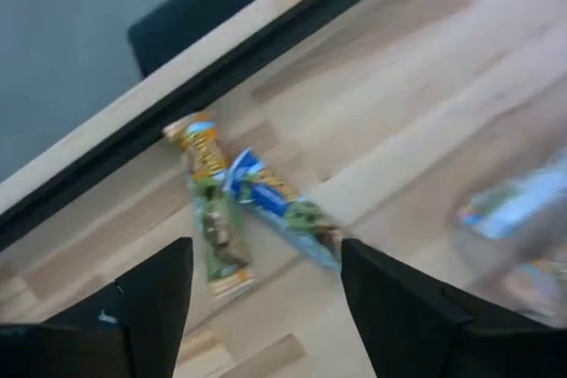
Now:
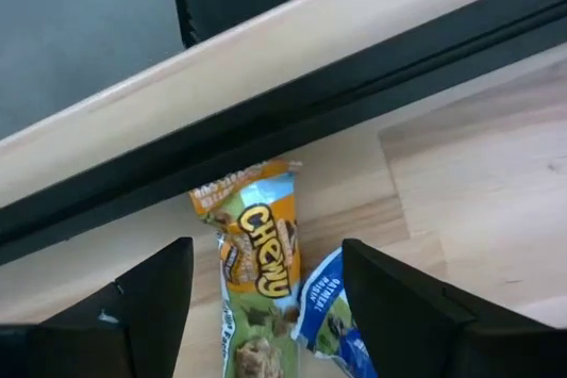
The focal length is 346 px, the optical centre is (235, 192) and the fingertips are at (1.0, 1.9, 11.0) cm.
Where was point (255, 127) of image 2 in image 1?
[188, 97]
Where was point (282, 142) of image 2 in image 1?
[201, 101]
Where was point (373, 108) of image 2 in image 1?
[238, 75]
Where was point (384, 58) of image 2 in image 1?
[236, 52]
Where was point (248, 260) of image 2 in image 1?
[197, 157]
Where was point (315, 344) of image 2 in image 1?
[239, 195]
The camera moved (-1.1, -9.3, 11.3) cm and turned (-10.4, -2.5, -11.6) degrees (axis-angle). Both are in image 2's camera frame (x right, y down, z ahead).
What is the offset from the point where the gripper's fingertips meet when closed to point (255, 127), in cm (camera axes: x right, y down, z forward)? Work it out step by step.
Match in image 1: (188, 97)
Lens distortion: small
With the camera's turn undone = (188, 97) rotated by (10.4, 2.5, 11.6) degrees = (228, 19)
Parallax in y = 19 - 127 = -108 px
Pixels from centre = 19 - 192 = -173 px
Depth = (focal length * move down - pixels from centre * move ahead) / parallax = (346 * (-9.3) - (-173) * 11.3) / (-108) = (-3217.8 - (-1954.9)) / (-108) = -1262.9 / (-108) = 11.7 cm
Right of the camera = (x - centre x) * depth / focal length = (255 - 235) * 11.7 / 346 = 0.7 cm
Down from the camera = (y - centre y) * depth / focal length = (127 - 192) * 11.7 / 346 = -2.2 cm
From the fingertips = (right, down, depth) - fingertips = (0.7, -2.2, 11.7) - (1.0, 1.9, 11.0) = (-0.3, -4.1, 0.7) cm
Would closing now pinch that exact spot? no
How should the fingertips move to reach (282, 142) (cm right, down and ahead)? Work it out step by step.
Match in image 1: (201, 101)
Lens distortion: small
With the camera's turn undone = (201, 101) rotated by (10.4, 2.5, 11.6) degrees = (241, 26)
Parallax in y = 26 - 142 = -116 px
Pixels from centre = 26 - 192 = -166 px
Depth = (focal length * move down - pixels from centre * move ahead) / parallax = (346 * (-9.3) - (-166) * 11.3) / (-116) = (-3217.8 - (-1875.8)) / (-116) = -1342 / (-116) = 11.6 cm
Right of the camera = (x - centre x) * depth / focal length = (282 - 235) * 11.6 / 346 = 1.6 cm
Down from the camera = (y - centre y) * depth / focal length = (142 - 192) * 11.6 / 346 = -1.7 cm
From the fingertips = (right, down, depth) - fingertips = (1.6, -1.7, 11.6) - (1.0, 1.9, 11.0) = (0.6, -3.6, 0.6) cm
Would closing now pinch that exact spot? no
